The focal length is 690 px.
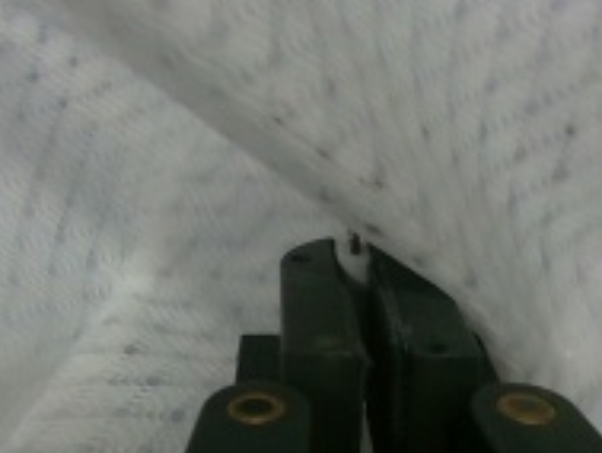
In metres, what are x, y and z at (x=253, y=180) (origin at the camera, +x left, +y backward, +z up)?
(0.007, -0.104, 0.007)

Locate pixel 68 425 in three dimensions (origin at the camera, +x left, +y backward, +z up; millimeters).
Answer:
(33, -97, -28)

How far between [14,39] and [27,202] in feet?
0.081

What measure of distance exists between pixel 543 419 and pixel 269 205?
5.4cm

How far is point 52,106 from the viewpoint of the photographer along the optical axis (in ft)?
0.340

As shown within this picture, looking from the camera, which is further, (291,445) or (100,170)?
(100,170)

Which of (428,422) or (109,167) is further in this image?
(109,167)

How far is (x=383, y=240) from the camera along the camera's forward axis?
0.313 feet

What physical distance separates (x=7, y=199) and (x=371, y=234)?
54 mm

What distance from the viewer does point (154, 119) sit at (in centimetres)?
10.4

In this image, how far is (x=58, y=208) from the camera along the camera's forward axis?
0.337 feet

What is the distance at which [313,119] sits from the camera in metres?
0.099

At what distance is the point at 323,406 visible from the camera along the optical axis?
0.231ft

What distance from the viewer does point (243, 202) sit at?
0.340 ft

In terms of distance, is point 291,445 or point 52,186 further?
point 52,186

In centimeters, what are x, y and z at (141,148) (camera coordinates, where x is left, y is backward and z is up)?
(2.4, -10.4, 1.2)

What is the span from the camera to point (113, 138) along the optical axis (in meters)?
0.104

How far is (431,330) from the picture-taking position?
0.242ft

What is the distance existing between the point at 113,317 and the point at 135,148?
25mm

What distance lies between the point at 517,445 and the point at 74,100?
0.258ft
